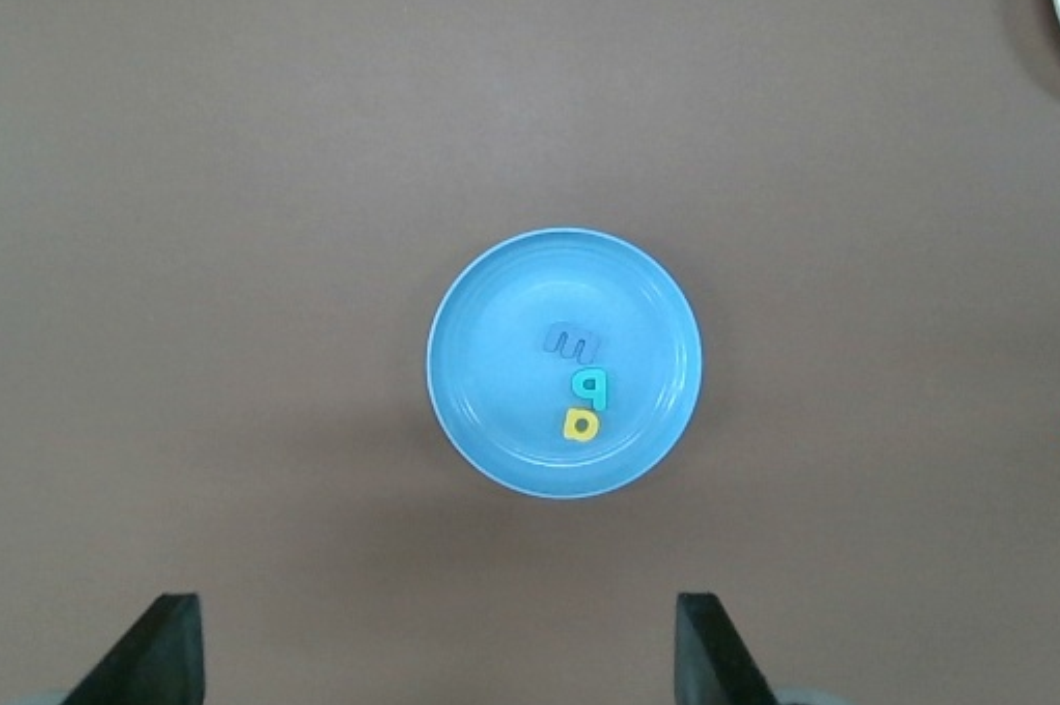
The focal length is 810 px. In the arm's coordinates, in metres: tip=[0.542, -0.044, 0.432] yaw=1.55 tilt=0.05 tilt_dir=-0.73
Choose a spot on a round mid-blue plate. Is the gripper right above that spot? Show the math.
Round mid-blue plate: at (565, 345)
Going straight down, the gripper lands at: (499, 316)
Gap right in the image ≈ 0.048 m
Gap up in the image ≈ -0.022 m
Image right, in the arm's axes = (cos(yaw), sin(yaw)) = (cos(1.55), sin(1.55)) = (0.021, 1.000)
Image up, in the arm's axes = (-sin(yaw), cos(yaw)) = (-1.000, 0.021)
Move = gap right · image right + gap up · image up = 0.048 · (0.021, 1.000) + (-0.022) · (-1.000, 0.021) = (0.023, 0.048) m
New position = tip + move = (0.542, -0.044) + (0.023, 0.048) = (0.565, 0.004) m
Length of the move = √(0.023² + 0.048²) = 0.053 m
Lined up (within 0.02 m)? 0.053 ≥ 0.02, so no
